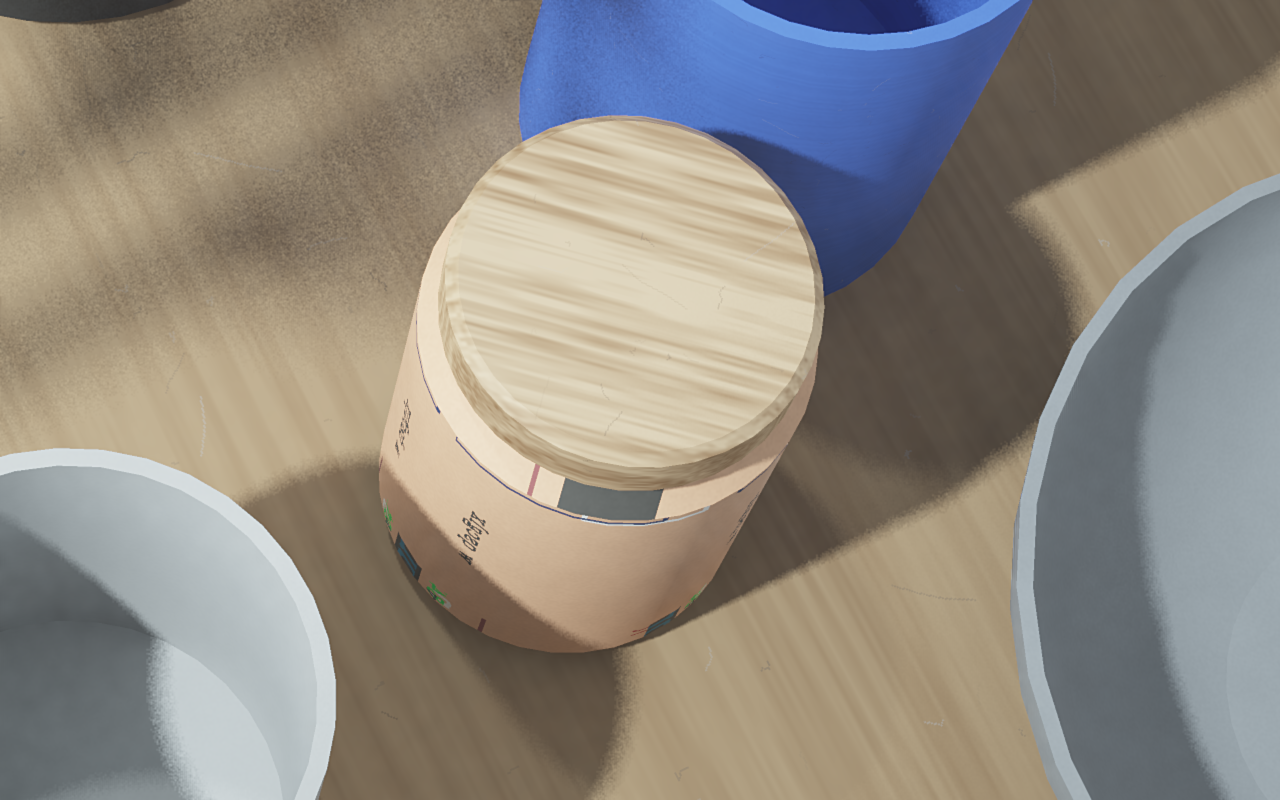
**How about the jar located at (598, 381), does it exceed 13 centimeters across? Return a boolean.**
false

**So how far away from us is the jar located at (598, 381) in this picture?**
around 54.5 centimeters

